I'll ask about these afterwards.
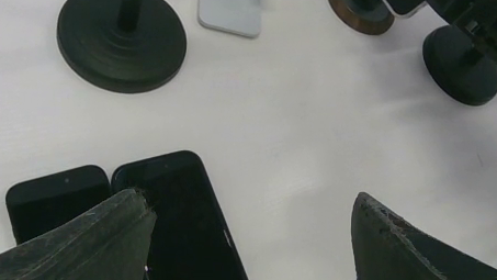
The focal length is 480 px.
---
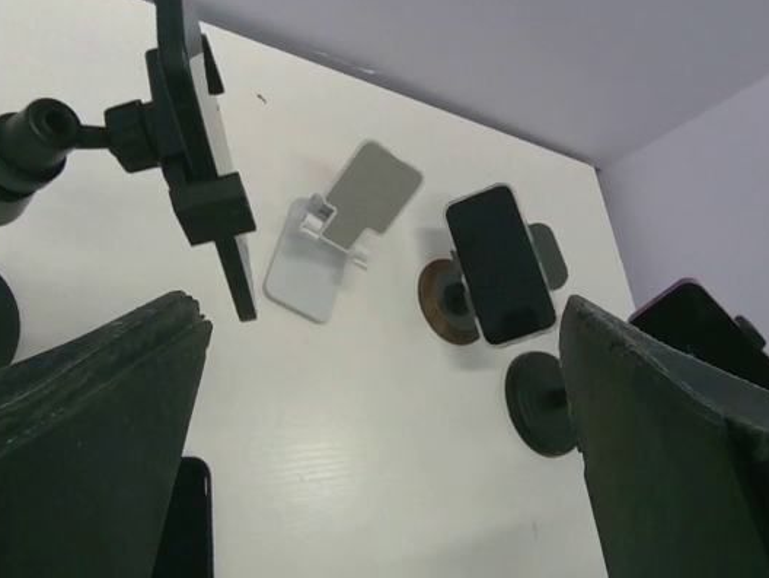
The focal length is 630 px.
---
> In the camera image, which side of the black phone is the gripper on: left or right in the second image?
Left.
